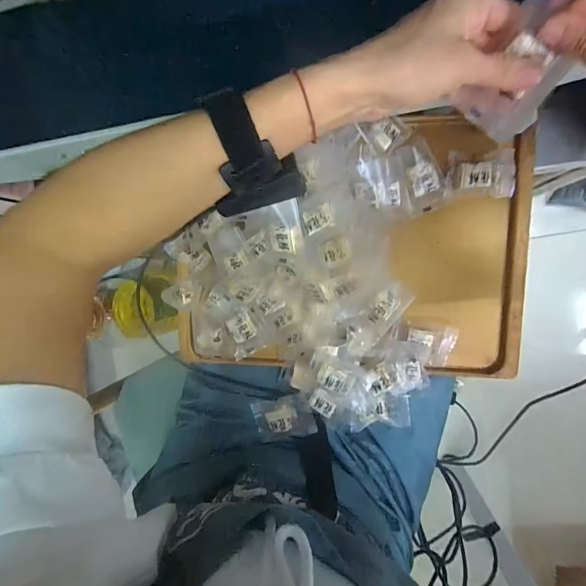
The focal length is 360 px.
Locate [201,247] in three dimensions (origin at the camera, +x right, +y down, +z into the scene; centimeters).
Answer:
(-11.7, -5.8, 45.2)

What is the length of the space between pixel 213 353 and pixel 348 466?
224 millimetres

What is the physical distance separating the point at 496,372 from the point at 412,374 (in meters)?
0.107

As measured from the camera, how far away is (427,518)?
2.390 ft

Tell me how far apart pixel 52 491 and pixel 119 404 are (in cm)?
53.6

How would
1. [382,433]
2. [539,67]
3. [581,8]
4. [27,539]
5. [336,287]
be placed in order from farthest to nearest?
1. [382,433]
2. [336,287]
3. [539,67]
4. [581,8]
5. [27,539]

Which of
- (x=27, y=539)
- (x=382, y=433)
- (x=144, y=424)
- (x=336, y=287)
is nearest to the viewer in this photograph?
(x=27, y=539)

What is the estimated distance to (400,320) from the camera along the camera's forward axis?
1.458ft

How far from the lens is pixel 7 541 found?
0.389 ft

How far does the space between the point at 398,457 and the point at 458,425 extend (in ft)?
1.993

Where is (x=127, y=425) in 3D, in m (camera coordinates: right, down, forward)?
(-0.289, 0.231, 0.622)

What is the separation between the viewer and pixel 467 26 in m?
0.210

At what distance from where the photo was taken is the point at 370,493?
42.9 cm

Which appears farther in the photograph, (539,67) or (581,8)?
(539,67)

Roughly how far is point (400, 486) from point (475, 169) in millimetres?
390

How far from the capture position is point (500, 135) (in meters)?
0.258

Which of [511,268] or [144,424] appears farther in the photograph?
[144,424]

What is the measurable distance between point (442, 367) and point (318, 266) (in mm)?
208

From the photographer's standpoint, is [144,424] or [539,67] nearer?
[539,67]

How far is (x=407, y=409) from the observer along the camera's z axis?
0.438 metres

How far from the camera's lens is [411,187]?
42.1 centimetres

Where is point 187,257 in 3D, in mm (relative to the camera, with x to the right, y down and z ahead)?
(-134, -45, 450)

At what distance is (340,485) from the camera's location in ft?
1.416
